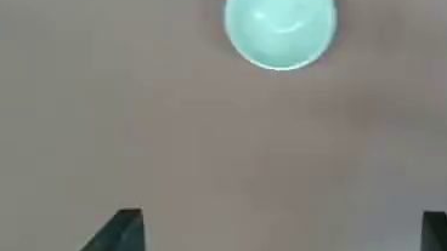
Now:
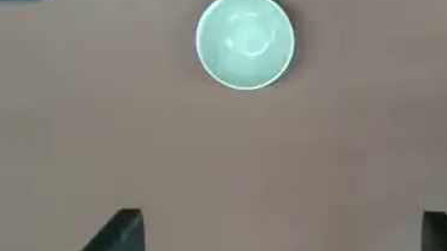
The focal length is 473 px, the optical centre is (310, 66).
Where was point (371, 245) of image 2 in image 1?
[356, 246]
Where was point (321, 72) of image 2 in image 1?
[348, 65]
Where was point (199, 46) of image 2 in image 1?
[228, 13]
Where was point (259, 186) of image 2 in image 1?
[257, 168]
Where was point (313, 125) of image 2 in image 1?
[327, 118]
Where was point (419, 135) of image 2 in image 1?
[431, 148]
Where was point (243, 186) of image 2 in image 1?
[240, 165]
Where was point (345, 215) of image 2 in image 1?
[338, 213]
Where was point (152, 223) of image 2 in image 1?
[134, 186]
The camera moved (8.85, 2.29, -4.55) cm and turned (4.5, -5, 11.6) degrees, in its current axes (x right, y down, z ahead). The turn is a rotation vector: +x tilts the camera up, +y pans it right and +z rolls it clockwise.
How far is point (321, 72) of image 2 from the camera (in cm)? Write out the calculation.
Match in image 1: (348, 65)
Lens distortion: small
Corrected for the turn = (348, 65) rotated by (-4.5, 5, -11.6) degrees = (393, 90)
Parallax in x = 393 − 321 = 72 px
Pixels from centre = 393 − 310 = 83 px
Depth = (focal length × move right − pixels from centre × move ahead) ÷ parallax = (473 × 8.85 − 83 × (-4.55)) ÷ 72 = (4186.05 − (-377.65)) ÷ 72 = 4563.7 ÷ 72 = 63.4 cm
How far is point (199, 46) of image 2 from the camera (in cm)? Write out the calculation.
Match in image 1: (228, 13)
Lens distortion: small
Corrected for the turn = (228, 13) rotated by (-4.5, 5, -11.6) degrees = (265, 64)
Parallax in x = 265 − 199 = 66 px
Pixels from centre = 265 − 310 = -45 px
Depth = (focal length × move right − pixels from centre × move ahead) ÷ parallax = (473 × 8.85 − (-45) × (-4.55)) ÷ 66 = (4186.05 − 204.75) ÷ 66 = 3981.3 ÷ 66 = 60.3 cm
